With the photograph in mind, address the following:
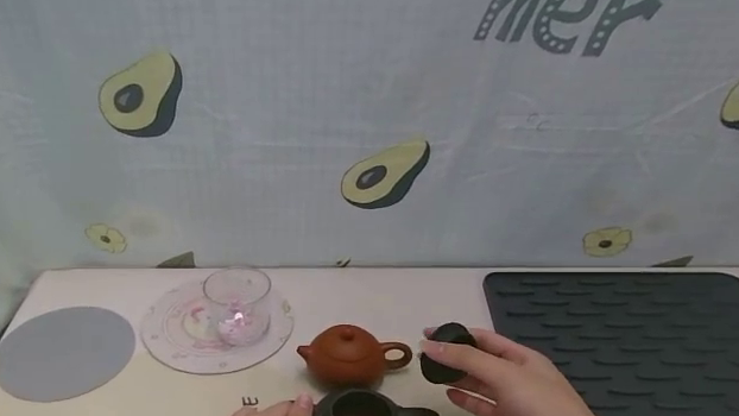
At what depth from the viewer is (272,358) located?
0.589m

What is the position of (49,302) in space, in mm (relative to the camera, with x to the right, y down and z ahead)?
(-385, 122, 625)

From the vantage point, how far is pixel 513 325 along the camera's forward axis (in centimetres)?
67.1

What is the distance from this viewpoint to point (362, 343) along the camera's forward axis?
22.02 inches

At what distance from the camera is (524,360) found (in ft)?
1.535

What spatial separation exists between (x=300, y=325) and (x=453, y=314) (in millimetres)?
176

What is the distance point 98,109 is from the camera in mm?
568

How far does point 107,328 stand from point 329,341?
0.266 meters

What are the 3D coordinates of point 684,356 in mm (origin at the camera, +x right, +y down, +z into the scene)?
(320, 174, 650)

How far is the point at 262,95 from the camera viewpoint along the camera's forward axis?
1.907 ft

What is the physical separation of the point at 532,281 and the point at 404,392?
0.266 meters

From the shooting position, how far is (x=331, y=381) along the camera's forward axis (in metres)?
0.541

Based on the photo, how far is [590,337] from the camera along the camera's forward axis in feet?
2.175

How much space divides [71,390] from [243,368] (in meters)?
0.180

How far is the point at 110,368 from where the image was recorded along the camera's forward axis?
54.6cm

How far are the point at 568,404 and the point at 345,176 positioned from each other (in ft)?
1.147

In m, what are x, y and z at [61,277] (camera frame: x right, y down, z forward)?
(-0.393, 0.094, 0.668)
